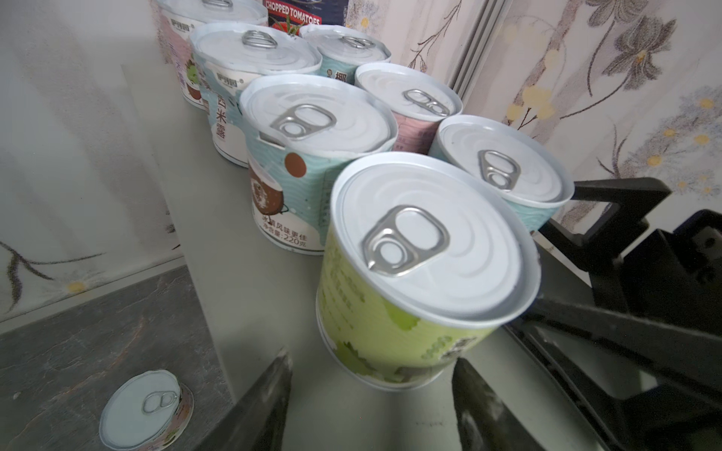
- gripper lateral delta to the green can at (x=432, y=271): 19 millimeters right
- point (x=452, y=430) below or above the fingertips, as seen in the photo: below
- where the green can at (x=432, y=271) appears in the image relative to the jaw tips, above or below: above
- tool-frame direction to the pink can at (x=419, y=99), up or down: up
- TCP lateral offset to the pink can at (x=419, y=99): 35 millimeters right
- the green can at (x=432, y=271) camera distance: 74 millimeters
